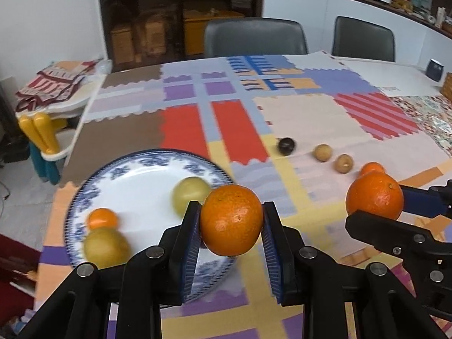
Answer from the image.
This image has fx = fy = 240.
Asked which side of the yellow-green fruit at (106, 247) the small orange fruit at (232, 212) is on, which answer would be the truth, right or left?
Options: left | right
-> right
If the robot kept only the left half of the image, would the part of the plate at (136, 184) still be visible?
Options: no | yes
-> yes
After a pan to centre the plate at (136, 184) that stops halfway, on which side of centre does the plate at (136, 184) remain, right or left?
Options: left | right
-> left
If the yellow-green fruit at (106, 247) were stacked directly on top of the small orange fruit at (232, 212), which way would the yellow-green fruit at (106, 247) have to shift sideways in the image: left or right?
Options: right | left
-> right
